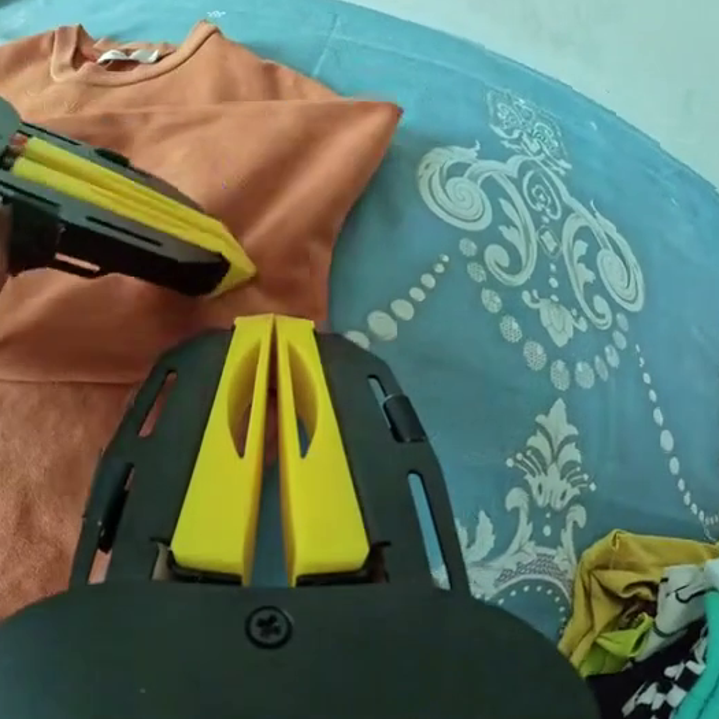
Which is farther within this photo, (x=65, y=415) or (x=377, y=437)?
(x=65, y=415)

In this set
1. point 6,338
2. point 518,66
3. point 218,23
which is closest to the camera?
point 6,338

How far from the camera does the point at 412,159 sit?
281 millimetres

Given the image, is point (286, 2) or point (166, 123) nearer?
point (166, 123)

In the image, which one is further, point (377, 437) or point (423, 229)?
point (423, 229)

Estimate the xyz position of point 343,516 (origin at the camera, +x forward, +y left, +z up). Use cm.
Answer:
(6.9, 0.2, -2.9)

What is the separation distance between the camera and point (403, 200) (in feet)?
0.865

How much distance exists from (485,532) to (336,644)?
7.00 inches

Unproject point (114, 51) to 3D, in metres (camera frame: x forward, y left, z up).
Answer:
(0.249, 0.229, 0.313)

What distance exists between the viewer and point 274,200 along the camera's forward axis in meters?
0.215

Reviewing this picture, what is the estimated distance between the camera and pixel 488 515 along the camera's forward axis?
0.202 m

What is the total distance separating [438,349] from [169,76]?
32.0 cm

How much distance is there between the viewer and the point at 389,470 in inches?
3.09

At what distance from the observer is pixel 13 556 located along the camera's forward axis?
125 mm

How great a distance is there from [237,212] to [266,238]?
0.029 meters

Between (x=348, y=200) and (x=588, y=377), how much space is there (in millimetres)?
205

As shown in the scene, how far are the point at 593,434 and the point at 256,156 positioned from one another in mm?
291

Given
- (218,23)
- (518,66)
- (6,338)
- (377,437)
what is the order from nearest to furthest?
1. (377,437)
2. (6,338)
3. (218,23)
4. (518,66)

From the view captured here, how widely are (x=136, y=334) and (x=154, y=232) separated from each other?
0.248 ft

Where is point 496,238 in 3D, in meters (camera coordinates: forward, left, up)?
(0.273, -0.105, 0.087)

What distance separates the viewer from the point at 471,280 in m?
0.254

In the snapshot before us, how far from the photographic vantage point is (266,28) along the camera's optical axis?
0.310 meters

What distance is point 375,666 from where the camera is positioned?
1.74 inches
